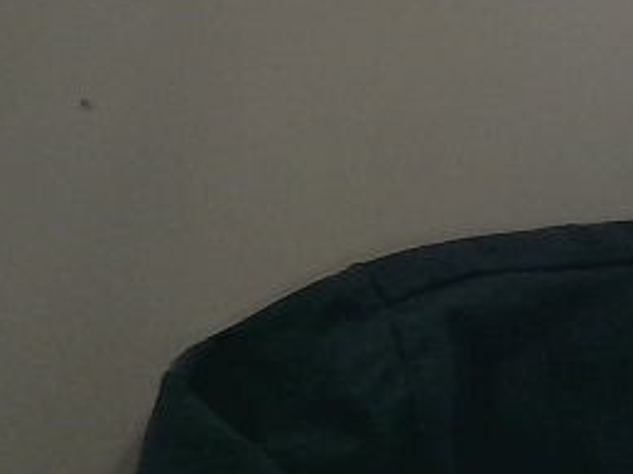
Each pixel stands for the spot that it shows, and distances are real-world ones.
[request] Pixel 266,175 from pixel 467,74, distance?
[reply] 6.7 centimetres
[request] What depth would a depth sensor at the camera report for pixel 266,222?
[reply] 30.8 centimetres
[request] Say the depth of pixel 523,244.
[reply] 29.3 centimetres
